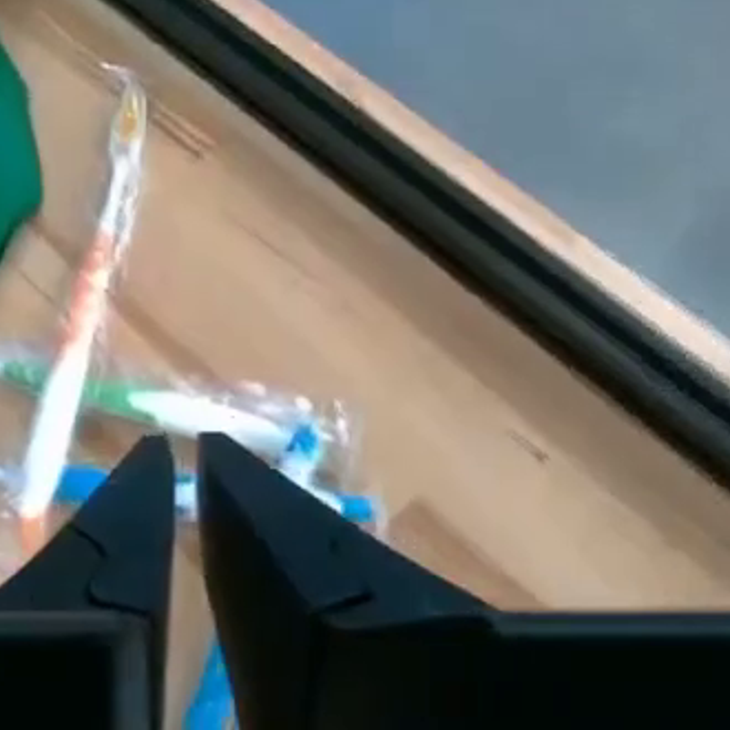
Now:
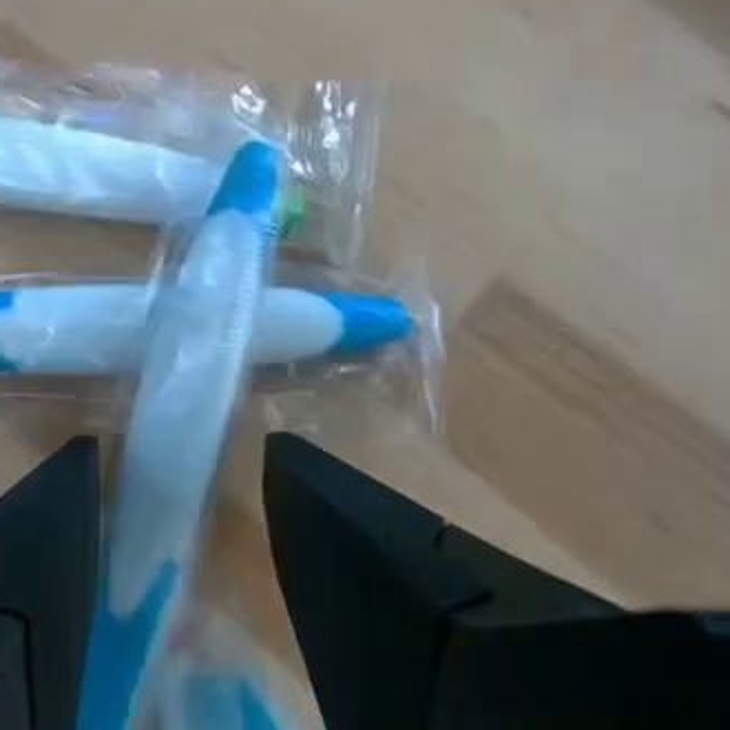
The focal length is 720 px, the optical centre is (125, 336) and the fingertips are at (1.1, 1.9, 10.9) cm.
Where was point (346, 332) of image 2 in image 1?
[344, 510]
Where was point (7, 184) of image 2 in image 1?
[196, 428]
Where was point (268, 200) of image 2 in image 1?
[314, 449]
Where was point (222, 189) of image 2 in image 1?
[293, 441]
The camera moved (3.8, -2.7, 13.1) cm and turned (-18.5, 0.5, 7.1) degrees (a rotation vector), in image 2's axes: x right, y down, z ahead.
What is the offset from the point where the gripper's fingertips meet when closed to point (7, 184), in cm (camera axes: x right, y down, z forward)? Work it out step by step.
Match in image 1: (196, 428)
Lens distortion: small
With the camera's turn undone = (196, 428) rotated by (18.5, -0.5, -7.1) degrees = (187, 184)
Disparity in x = 187 - 7 = 180 px
Pixels from centre = 187 - 125 = 62 px
Depth = (focal length * move right - pixels from centre * move ahead) / disparity = (720 * 3.8 - 62 * 13.1) / 180 = (2736 - 812.2) / 180 = 1923.8 / 180 = 10.7 cm
Right of the camera = (x - centre x) * depth / focal length = (7 - 125) * 10.7 / 720 = -1.8 cm
Down from the camera = (y - centre y) * depth / focal length = (184 - 336) * 10.7 / 720 = -2.3 cm
Offset = (right, down, depth) - fingertips = (-1.8, -2.3, 10.7) - (1.1, 1.9, 10.9) = (-2.9, -4.2, -0.2) cm
Is that point where the fingertips would close? no
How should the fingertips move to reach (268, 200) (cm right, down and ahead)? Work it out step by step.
Match in image 1: (314, 449)
Lens distortion: small
With the camera's turn undone = (314, 449) rotated by (18.5, -0.5, -7.1) degrees = (307, 191)
Disparity in x = 307 - 268 = 39 px
Pixels from centre = 307 - 125 = 182 px
Depth = (focal length * move right - pixels from centre * move ahead) / disparity = (720 * 3.8 - 182 * 13.1) / 39 = (2736 - 2384.2) / 39 = 351.8 / 39 = 9.0 cm
Right of the camera = (x - centre x) * depth / focal length = (268 - 125) * 9.0 / 720 = 1.8 cm
Down from the camera = (y - centre y) * depth / focal length = (200 - 336) * 9.0 / 720 = -1.7 cm
Offset = (right, down, depth) - fingertips = (1.8, -1.7, 9.0) - (1.1, 1.9, 10.9) = (0.7, -3.6, -1.9) cm
Is that point where the fingertips would close? no
